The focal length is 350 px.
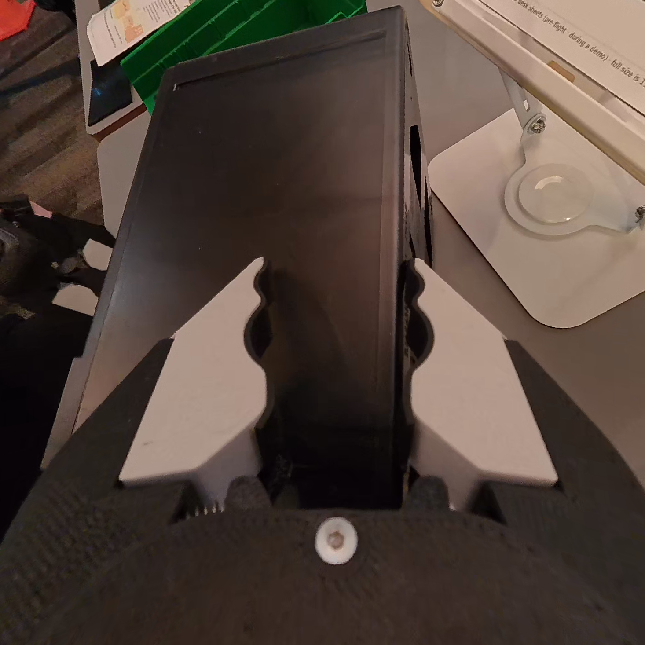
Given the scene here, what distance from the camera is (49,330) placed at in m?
0.524

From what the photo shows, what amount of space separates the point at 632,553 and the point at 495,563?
0.023 m

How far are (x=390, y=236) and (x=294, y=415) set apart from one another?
0.259ft

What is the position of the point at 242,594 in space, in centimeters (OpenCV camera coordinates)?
(-1.0, 3.3, 4.8)

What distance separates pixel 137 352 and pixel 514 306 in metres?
0.300

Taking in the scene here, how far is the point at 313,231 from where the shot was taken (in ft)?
0.505

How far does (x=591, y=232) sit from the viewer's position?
301 mm

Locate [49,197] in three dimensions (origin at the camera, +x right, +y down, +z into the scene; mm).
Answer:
(-1386, -661, 1860)

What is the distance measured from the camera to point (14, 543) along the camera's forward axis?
0.190 feet

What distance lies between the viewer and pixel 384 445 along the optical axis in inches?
4.76

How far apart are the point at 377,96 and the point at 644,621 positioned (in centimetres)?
18.8

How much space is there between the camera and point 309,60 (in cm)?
18.3

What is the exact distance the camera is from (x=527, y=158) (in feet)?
1.093

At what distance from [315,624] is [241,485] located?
2.3cm

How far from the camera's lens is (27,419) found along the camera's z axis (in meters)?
0.452

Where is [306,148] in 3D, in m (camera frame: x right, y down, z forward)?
(-0.007, -0.087, 0.168)

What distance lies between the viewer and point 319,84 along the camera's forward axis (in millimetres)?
176
